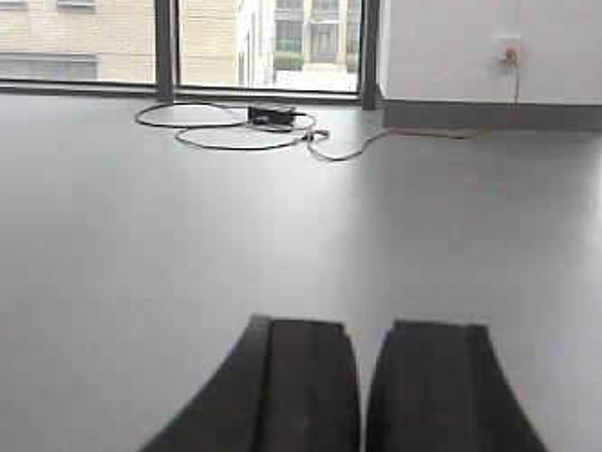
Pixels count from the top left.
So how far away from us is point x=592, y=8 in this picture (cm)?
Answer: 316.4
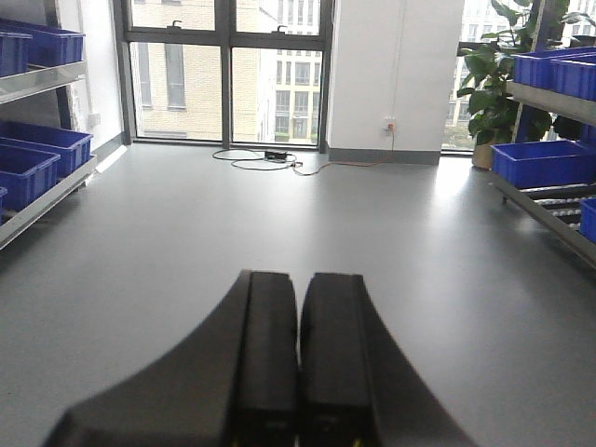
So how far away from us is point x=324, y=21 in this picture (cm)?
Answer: 349.1
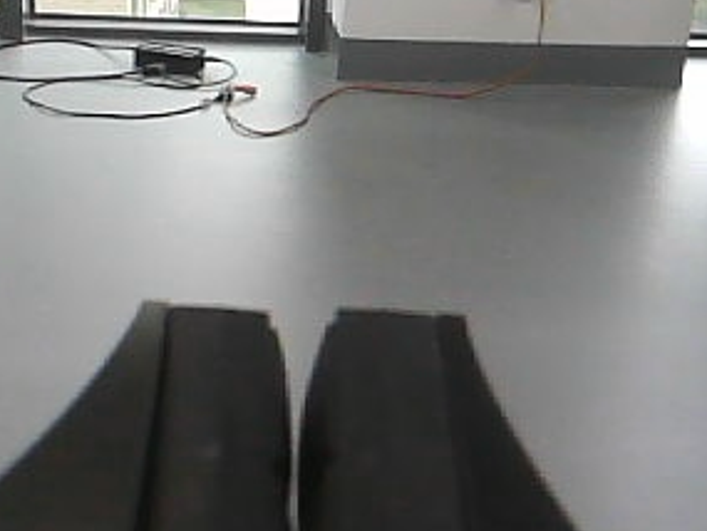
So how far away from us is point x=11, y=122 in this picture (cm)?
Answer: 256.8
